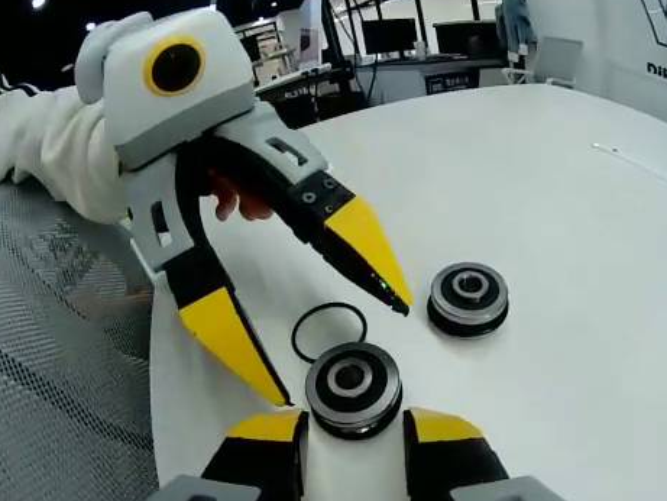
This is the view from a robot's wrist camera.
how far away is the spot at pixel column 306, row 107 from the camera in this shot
Looks like 3204 mm.
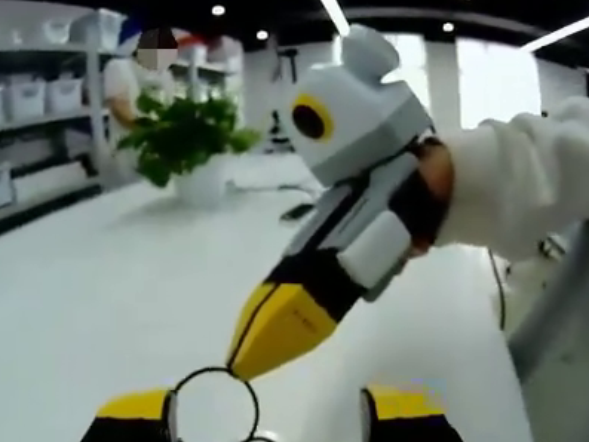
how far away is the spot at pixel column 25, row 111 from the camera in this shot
Looks like 1398 mm.
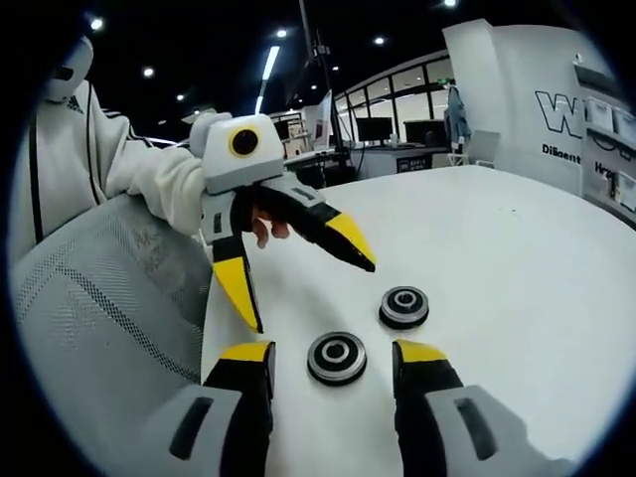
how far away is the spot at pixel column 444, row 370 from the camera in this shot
Looks like 70 mm.
